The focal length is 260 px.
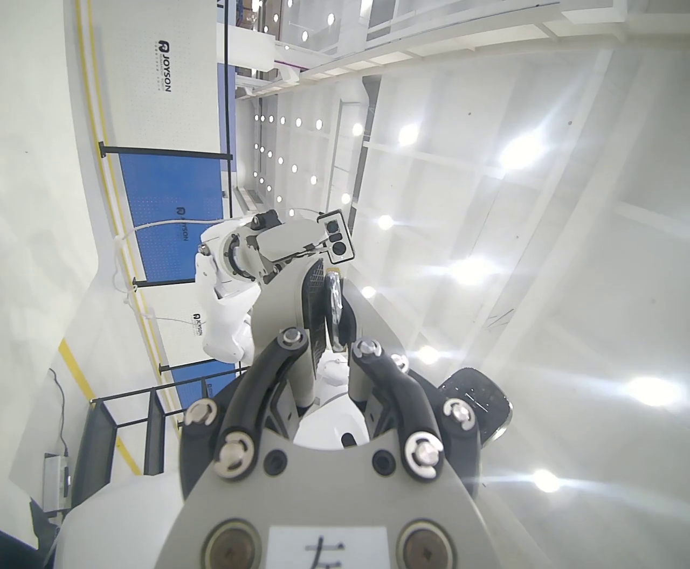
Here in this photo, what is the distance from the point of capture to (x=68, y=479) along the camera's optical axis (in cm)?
123.6

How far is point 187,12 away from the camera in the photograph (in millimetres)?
1971

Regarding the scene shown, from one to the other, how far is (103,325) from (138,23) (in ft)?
8.50

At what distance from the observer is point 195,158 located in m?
2.65

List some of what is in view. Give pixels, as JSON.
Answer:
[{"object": "padlock", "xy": [335, 312]}]

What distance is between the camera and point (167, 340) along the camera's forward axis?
12.923 ft

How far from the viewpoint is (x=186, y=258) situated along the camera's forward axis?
3.25m

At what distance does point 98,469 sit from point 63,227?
6.812ft

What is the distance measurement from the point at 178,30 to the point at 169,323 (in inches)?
136.88

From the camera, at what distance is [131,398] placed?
262.5cm

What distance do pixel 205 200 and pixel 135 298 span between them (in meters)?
1.60

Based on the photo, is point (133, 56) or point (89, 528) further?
point (133, 56)

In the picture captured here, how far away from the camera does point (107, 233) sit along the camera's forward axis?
96.86 inches

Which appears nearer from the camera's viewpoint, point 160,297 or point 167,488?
point 167,488

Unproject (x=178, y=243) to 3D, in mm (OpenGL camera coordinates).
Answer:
(-1925, 499, -3105)

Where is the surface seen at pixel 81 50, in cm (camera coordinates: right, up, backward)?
(-205.8, 189.4, -179.1)

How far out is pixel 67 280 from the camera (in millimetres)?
395

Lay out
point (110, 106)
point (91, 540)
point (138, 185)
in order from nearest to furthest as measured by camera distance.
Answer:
point (91, 540), point (110, 106), point (138, 185)
